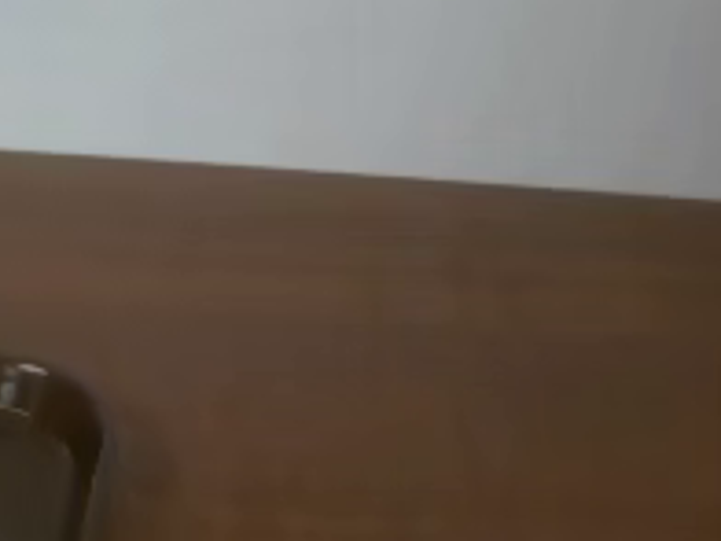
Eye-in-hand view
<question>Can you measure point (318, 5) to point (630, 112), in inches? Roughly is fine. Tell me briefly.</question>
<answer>Estimated: 7 inches.</answer>
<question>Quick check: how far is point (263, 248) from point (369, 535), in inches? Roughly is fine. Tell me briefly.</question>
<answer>Approximately 8 inches.</answer>
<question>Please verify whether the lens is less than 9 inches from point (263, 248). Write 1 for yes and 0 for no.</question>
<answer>0</answer>
